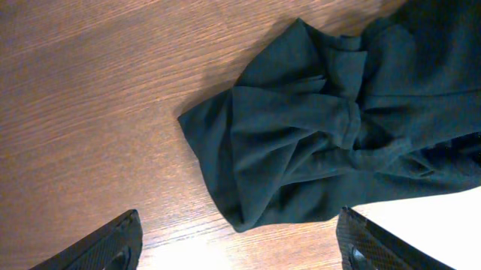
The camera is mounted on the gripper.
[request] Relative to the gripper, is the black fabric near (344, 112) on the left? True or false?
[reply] false
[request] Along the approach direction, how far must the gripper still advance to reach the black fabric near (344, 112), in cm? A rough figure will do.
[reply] Looks like 12 cm.
